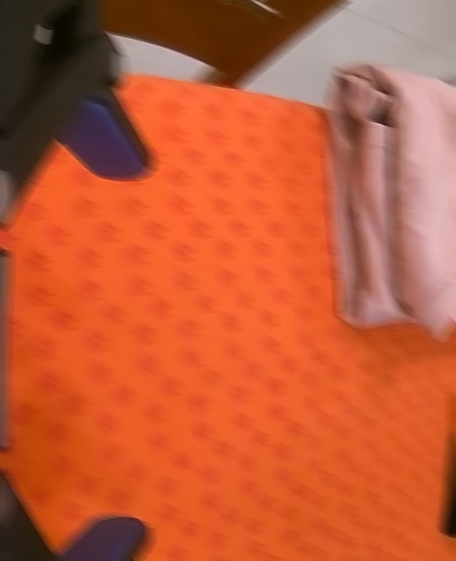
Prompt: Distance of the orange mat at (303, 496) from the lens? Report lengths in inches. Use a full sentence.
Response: From the viewpoint of this photo, the orange mat at (303, 496) is 13 inches away.

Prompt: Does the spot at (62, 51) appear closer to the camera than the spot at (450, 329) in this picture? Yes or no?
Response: yes

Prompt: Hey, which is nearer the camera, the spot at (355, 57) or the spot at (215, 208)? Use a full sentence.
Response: Checking the spot at (355, 57) against the spot at (215, 208), the one with less depth is the spot at (215, 208).

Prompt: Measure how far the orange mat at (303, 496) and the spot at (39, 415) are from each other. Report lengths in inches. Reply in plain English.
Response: Straight-line distance, the orange mat at (303, 496) to the spot at (39, 415): 8 inches.

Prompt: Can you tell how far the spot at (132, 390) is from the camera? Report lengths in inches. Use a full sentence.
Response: In camera coordinates, the spot at (132, 390) has a depth of 11 inches.

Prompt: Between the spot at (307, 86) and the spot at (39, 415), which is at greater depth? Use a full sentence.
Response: Seen from the camera, of the spot at (307, 86) and the spot at (39, 415) the further one is the spot at (307, 86).

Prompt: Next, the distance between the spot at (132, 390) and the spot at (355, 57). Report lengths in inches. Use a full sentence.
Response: From the spot at (132, 390) to the spot at (355, 57) it is 62 inches.

